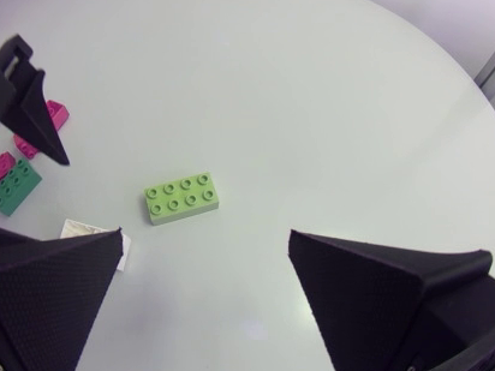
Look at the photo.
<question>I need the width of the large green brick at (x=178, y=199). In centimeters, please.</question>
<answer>~3.4 cm</answer>
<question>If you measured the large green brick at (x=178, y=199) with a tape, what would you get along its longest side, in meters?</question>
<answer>~0.060 m</answer>
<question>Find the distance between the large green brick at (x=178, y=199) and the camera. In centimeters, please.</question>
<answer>~23.9 cm</answer>
